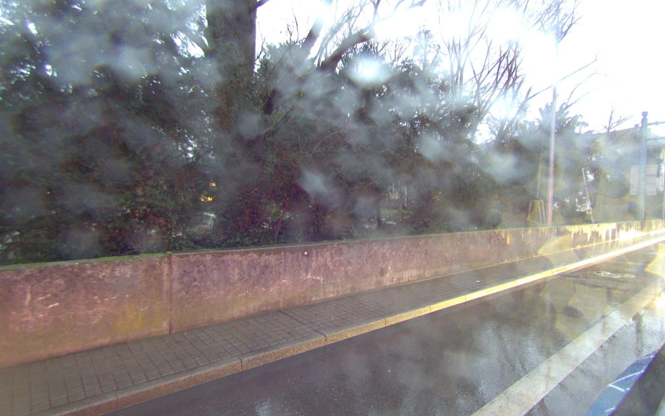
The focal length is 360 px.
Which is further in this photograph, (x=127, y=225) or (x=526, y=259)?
(x=526, y=259)

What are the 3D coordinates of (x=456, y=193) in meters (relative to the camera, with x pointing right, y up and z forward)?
(3.33, 0.38, 9.69)

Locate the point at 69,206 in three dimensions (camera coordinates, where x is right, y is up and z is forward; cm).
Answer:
(-350, 2, 477)

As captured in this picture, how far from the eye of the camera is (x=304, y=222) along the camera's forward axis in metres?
7.20

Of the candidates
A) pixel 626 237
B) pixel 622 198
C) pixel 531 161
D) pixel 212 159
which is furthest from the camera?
pixel 622 198

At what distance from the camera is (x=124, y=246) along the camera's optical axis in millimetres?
5078

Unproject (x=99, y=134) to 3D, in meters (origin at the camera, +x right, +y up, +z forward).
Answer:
(-3.26, 0.98, 5.01)

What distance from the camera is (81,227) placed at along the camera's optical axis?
489cm

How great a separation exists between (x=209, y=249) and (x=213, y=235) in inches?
84.9

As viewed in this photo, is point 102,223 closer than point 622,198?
Yes

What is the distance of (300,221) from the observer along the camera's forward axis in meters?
7.08

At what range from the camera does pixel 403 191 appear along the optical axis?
9643mm

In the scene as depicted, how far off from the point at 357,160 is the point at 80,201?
15.4 feet

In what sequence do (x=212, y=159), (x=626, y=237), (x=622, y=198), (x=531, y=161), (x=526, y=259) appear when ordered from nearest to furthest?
(x=212, y=159) < (x=526, y=259) < (x=626, y=237) < (x=531, y=161) < (x=622, y=198)

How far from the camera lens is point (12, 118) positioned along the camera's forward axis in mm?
4374

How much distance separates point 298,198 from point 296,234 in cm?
94

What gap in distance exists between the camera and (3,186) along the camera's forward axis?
4549 mm

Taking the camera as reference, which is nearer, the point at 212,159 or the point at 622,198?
the point at 212,159

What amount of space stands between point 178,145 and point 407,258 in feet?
14.0

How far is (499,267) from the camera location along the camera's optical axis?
8.28m

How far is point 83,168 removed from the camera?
16.4ft

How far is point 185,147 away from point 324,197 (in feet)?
8.33

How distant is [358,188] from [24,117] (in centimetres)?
537
